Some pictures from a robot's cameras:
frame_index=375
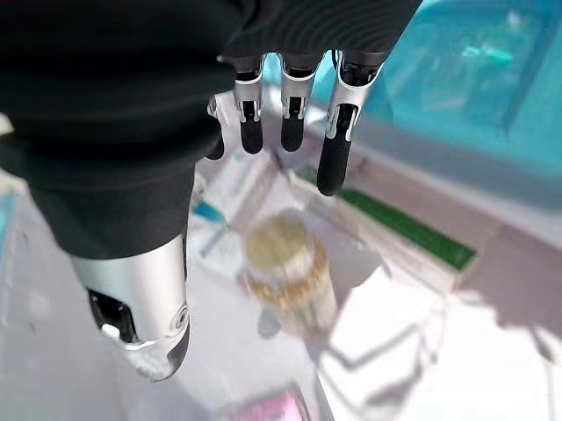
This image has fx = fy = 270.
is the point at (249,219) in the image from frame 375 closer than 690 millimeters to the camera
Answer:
yes
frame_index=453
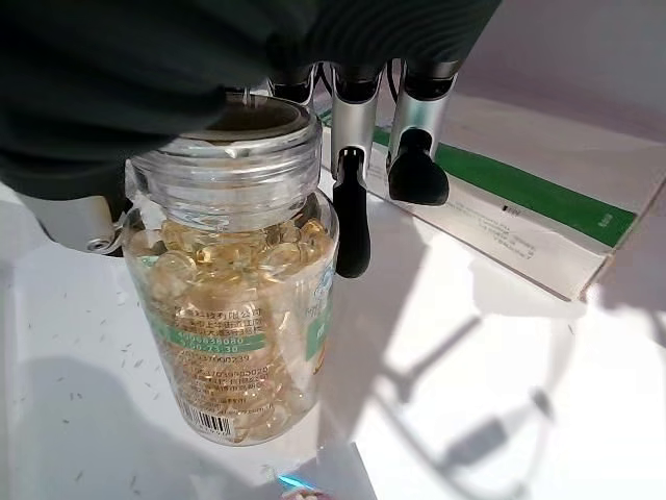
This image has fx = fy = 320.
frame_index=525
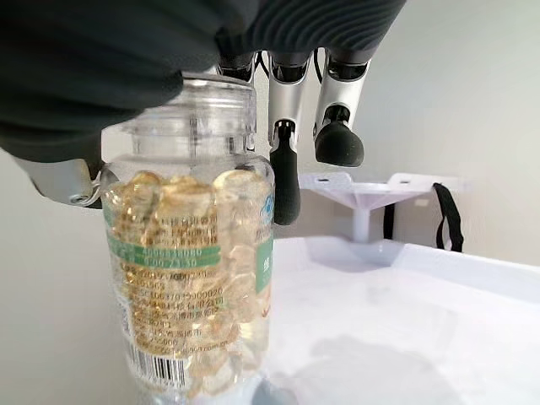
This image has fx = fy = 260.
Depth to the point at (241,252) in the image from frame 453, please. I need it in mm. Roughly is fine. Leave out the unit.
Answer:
75
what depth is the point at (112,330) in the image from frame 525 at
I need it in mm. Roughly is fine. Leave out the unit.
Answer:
561
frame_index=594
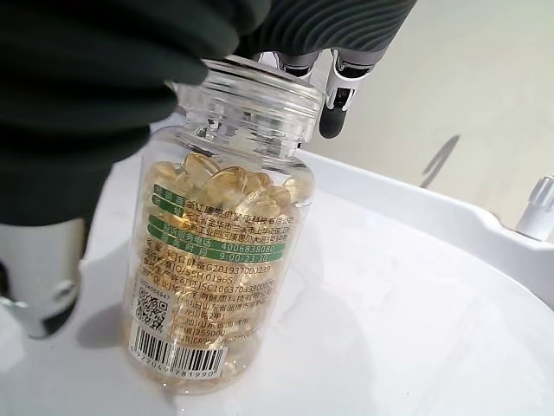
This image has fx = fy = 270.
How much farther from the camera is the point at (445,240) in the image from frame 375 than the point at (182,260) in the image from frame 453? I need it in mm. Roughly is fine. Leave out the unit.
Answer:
133
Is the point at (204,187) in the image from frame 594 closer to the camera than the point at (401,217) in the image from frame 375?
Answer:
yes
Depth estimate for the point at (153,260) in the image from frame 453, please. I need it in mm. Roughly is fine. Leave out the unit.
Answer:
75
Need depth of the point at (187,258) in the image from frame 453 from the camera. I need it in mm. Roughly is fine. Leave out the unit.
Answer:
75
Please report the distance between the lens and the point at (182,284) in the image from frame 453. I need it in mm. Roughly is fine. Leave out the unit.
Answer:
75
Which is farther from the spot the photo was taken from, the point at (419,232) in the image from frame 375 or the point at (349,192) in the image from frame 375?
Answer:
point at (349,192) in the image from frame 375
